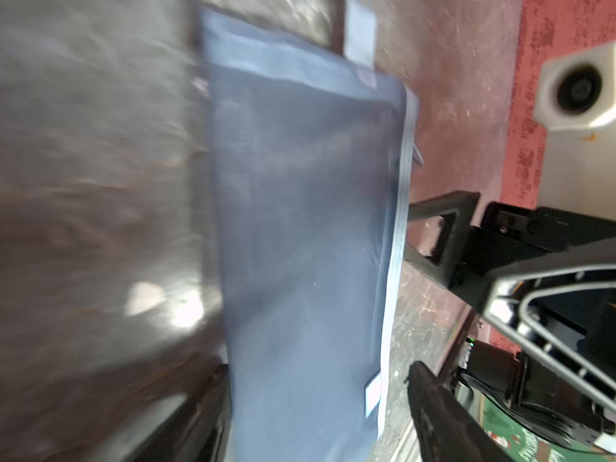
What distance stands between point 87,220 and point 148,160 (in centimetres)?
2.0

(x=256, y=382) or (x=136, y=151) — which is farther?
(x=256, y=382)

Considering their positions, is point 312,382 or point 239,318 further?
point 312,382

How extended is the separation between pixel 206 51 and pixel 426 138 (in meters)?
0.179

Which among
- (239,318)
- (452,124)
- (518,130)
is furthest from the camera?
(518,130)

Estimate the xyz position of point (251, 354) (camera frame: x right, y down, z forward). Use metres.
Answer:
(-0.022, 0.046, 0.106)

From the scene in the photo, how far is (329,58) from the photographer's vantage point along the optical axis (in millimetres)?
110

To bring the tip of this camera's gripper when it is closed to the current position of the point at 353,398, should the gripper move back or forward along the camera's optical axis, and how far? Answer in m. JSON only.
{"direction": "forward", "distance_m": 0.075}

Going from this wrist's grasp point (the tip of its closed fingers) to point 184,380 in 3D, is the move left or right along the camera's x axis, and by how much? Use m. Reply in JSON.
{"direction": "left", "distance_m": 0.045}

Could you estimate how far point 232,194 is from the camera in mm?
90

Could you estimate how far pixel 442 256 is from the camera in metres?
0.179

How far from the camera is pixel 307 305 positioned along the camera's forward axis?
0.126 meters

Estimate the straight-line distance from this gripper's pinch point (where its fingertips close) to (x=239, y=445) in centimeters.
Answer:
4.8

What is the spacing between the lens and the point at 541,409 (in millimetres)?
275

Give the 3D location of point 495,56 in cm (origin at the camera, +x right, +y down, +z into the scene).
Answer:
(24.9, -21.8, 33.0)

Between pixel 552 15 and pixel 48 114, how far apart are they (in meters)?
0.689

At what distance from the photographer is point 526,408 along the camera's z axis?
0.285 meters

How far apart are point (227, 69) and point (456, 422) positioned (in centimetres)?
11.4

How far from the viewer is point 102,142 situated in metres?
0.065

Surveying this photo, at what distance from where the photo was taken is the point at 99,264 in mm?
68

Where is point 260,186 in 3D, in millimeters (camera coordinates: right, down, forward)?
(-17, -15, 96)

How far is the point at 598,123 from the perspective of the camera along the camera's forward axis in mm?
114

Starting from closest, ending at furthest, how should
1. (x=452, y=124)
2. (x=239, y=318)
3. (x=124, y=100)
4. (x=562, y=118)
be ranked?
(x=124, y=100) → (x=239, y=318) → (x=562, y=118) → (x=452, y=124)

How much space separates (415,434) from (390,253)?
0.243 m

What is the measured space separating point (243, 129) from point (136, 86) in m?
0.030

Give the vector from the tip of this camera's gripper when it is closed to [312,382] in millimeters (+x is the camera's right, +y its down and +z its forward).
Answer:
(-3, 24, 41)

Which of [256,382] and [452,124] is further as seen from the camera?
[452,124]
